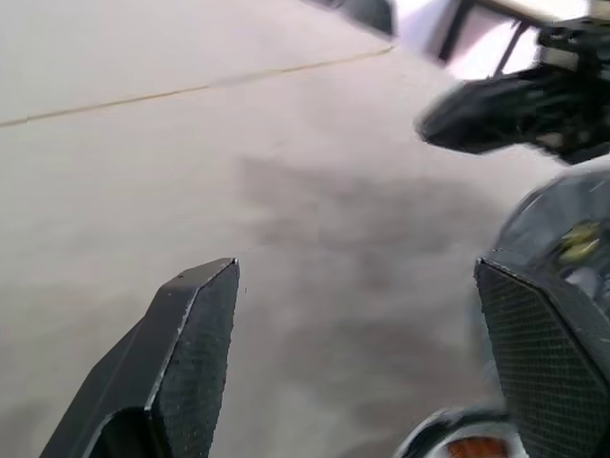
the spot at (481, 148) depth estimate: 21 cm.
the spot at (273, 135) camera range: 33 cm.
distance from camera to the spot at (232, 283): 10 cm.
